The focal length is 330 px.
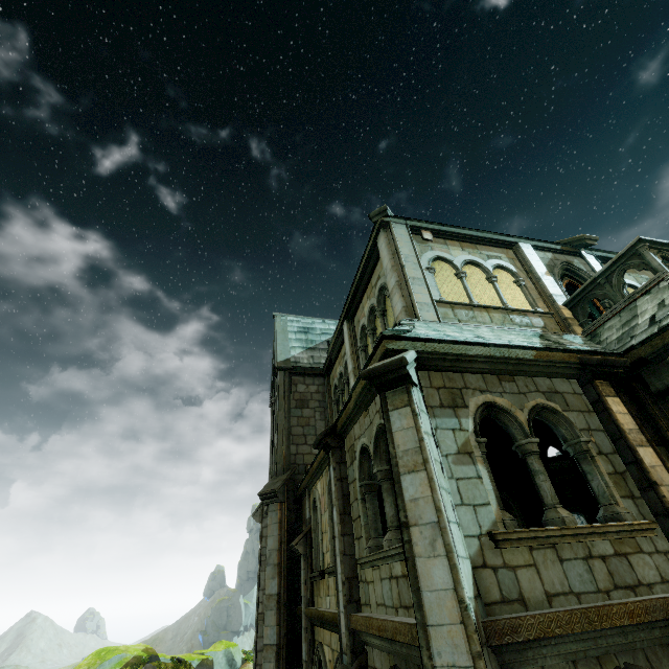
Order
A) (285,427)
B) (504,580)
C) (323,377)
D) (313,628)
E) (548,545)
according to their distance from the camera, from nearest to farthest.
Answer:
(504,580), (548,545), (313,628), (285,427), (323,377)

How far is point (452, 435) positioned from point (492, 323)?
175 inches

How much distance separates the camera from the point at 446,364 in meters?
5.50

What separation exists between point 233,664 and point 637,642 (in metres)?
38.5

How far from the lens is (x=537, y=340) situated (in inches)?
279

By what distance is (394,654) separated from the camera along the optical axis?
4.57 meters

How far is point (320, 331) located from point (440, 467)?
15875mm

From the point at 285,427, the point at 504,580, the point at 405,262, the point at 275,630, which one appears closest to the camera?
the point at 504,580

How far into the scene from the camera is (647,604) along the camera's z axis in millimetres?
3850

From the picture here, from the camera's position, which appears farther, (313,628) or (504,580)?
(313,628)

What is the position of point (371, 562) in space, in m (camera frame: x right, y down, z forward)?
(0.61, 3.78, 5.54)

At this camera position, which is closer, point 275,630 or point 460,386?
point 460,386

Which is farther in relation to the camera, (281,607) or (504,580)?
(281,607)

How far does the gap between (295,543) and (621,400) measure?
31.0 ft

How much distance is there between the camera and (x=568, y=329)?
8.75 m

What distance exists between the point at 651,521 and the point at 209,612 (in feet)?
289

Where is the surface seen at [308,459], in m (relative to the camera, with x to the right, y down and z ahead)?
(-1.08, 5.27, 14.11)

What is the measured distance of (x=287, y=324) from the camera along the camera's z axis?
20.0 metres

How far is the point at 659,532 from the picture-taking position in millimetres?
4691

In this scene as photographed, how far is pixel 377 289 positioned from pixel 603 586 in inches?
319

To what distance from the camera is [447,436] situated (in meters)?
4.86

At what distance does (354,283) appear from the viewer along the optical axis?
11859mm

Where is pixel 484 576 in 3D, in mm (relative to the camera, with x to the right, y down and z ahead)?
(1732, 2793, 3861)
